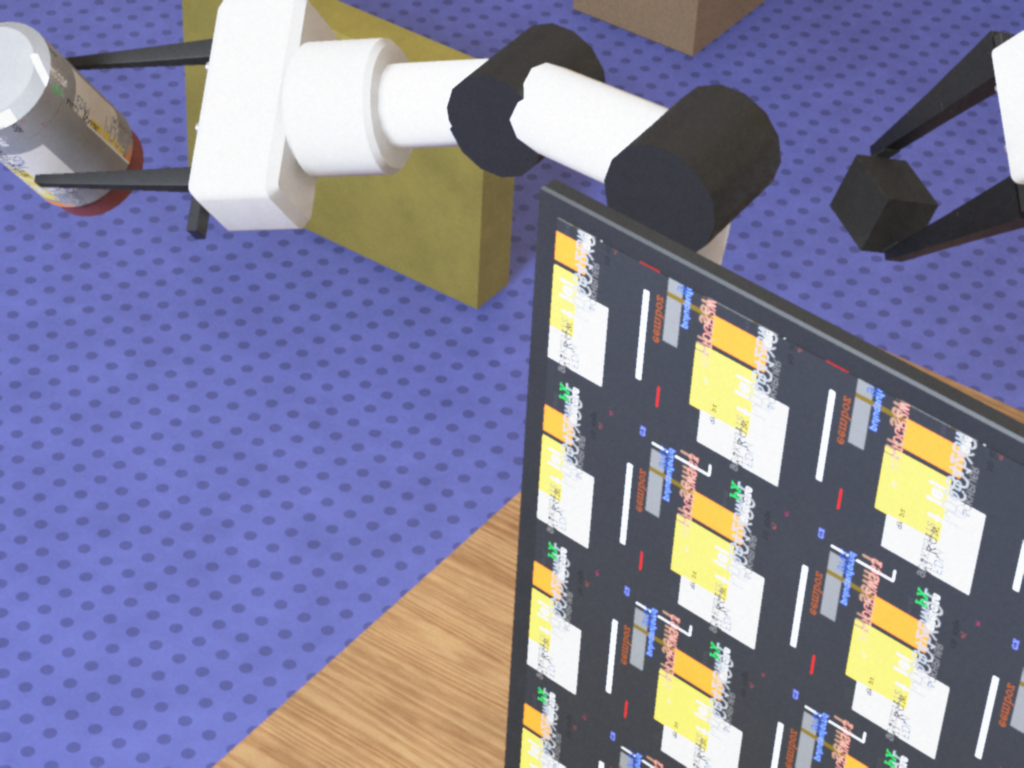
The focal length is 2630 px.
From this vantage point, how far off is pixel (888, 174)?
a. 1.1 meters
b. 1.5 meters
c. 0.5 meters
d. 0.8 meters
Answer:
b
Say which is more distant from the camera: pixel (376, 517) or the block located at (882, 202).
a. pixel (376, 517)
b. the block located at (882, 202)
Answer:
a
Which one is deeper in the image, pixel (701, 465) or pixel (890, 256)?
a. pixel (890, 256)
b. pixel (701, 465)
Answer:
a
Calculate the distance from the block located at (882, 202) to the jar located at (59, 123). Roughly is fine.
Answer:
0.5 meters
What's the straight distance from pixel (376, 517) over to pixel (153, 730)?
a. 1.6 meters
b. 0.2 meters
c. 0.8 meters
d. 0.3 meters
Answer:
d
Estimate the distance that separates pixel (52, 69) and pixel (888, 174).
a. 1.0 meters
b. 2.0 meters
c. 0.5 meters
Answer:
c
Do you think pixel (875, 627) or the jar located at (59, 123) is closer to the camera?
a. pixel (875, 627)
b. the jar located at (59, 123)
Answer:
a
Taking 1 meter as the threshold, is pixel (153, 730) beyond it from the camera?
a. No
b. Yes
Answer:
b
